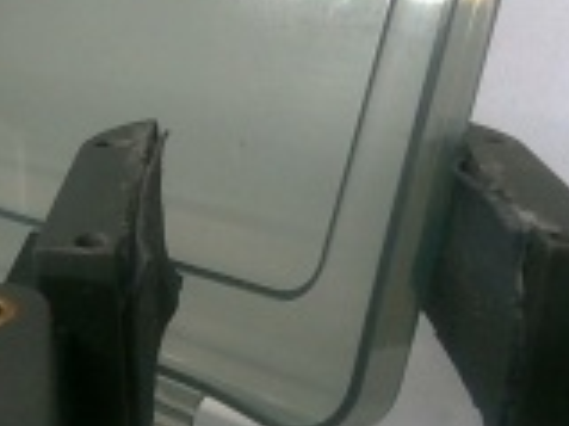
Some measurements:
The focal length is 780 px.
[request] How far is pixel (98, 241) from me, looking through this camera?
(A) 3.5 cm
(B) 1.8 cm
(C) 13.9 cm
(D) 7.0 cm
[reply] D
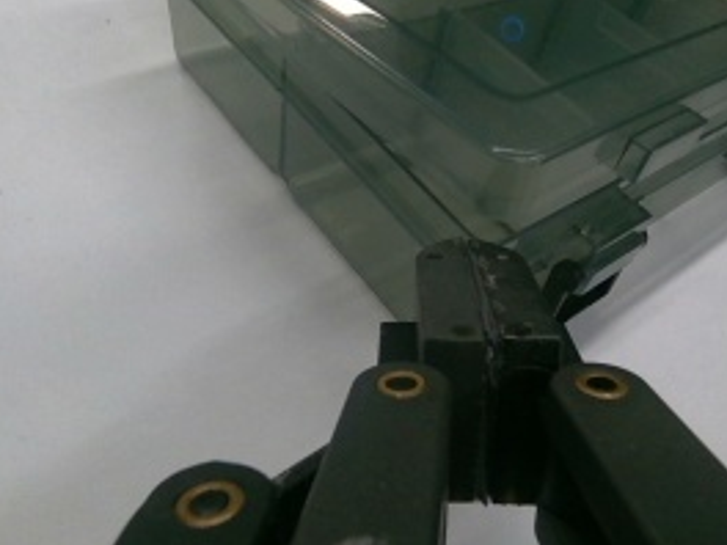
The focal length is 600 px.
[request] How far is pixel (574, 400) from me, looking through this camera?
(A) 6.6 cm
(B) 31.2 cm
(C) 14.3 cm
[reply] A
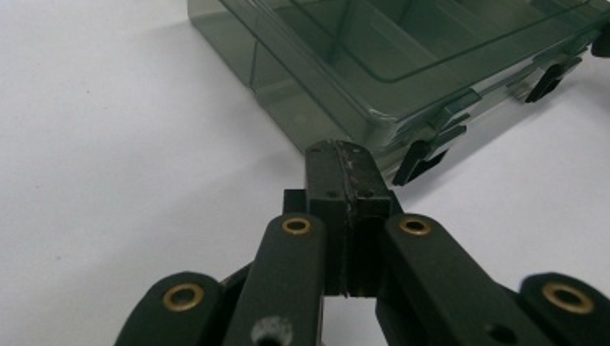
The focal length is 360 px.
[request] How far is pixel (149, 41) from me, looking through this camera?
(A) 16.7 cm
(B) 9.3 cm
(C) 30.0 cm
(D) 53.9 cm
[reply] A
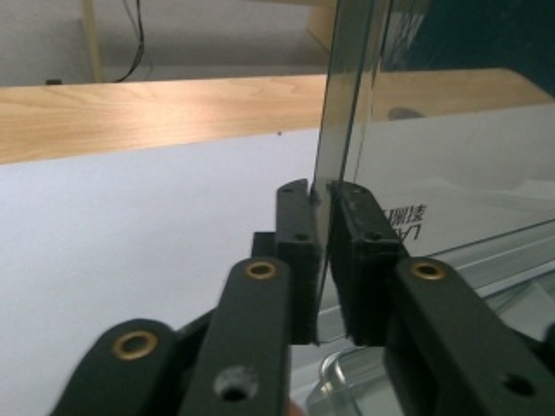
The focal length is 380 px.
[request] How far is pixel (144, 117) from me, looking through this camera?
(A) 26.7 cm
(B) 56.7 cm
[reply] A
